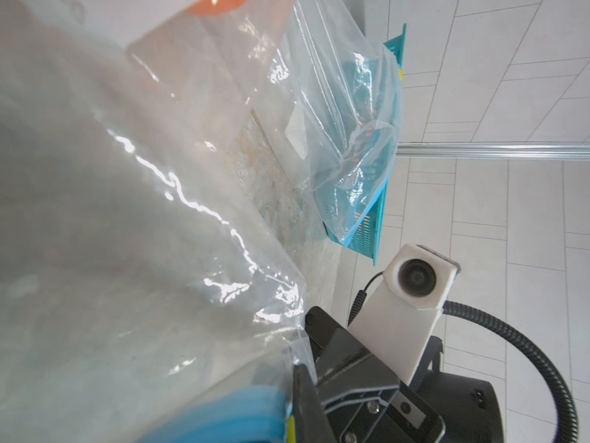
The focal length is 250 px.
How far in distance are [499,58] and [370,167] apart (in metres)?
0.50

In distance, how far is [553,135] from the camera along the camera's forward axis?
0.66 meters

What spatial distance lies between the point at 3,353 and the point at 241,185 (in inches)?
5.60

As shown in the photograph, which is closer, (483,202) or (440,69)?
(440,69)

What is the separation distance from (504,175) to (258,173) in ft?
2.71

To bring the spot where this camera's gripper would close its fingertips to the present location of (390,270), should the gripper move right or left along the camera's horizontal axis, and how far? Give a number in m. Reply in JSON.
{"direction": "right", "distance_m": 0.068}

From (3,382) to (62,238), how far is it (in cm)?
4.9

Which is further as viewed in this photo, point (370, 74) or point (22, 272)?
point (370, 74)

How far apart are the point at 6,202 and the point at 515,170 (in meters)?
0.98

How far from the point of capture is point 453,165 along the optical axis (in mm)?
790

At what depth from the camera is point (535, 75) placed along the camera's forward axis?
540 millimetres

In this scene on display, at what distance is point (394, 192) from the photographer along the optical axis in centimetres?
82.8

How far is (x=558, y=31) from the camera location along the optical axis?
18.30 inches

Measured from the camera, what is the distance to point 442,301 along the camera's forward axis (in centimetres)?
15.9

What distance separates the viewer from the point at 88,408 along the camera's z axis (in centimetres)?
10.5

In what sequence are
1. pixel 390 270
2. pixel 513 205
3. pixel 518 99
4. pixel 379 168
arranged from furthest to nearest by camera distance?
pixel 513 205, pixel 518 99, pixel 379 168, pixel 390 270

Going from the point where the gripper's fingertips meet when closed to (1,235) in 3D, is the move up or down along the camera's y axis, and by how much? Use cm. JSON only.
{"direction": "up", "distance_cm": 4.9}

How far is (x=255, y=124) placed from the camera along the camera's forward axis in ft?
0.64

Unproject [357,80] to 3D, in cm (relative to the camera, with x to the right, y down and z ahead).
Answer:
(5.8, -12.3, 23.5)

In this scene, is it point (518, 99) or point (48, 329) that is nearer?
point (48, 329)

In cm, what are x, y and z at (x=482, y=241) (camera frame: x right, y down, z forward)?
(51.6, 5.2, 69.6)

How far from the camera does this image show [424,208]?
0.78m

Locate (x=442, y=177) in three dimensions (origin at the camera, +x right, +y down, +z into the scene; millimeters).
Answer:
(461, -127, 790)

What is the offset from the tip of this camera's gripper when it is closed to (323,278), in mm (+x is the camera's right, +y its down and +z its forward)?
(62, 61, 434)

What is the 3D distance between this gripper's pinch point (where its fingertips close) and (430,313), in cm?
10.9

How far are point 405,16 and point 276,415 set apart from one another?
2.164 feet

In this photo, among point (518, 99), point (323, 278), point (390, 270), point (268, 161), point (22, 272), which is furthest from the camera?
point (518, 99)
